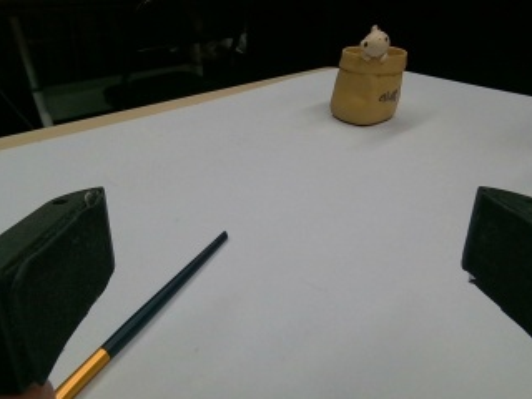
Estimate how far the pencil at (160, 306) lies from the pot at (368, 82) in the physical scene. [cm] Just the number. 32.7
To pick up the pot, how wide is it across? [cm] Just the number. 7.3
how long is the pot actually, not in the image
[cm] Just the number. 10.3
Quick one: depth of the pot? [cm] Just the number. 40.0
